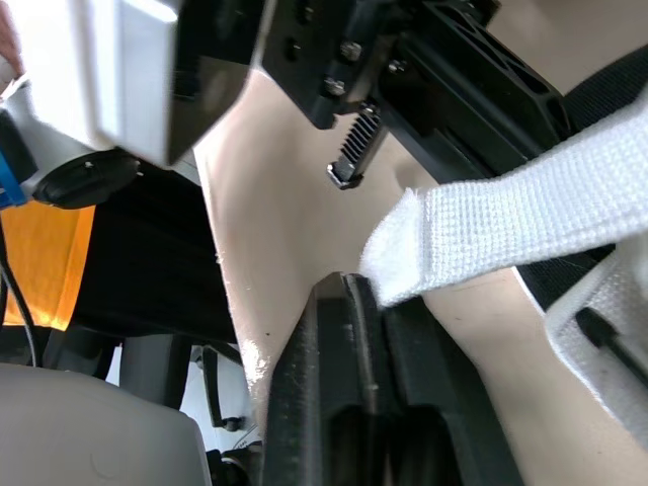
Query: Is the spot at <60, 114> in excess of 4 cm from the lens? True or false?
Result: True
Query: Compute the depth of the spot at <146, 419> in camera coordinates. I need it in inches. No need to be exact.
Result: Depth: 8 in.
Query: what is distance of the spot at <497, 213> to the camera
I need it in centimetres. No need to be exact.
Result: Roughly 7 cm.
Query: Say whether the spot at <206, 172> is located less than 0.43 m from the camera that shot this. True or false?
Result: True
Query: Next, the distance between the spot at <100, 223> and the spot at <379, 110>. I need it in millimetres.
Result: 627 mm or so.
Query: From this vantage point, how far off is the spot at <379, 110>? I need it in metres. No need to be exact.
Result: Somewhere near 0.11 m.
